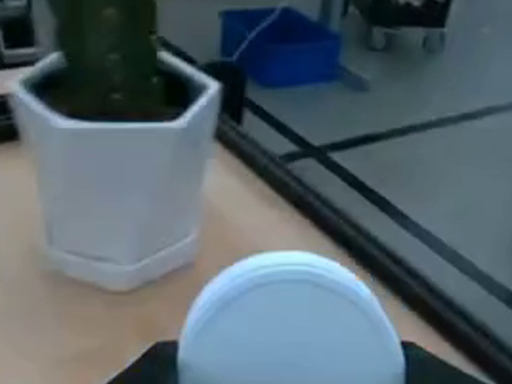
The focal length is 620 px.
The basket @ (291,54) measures 54 centimeters across.
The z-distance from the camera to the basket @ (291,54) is 274 centimeters.
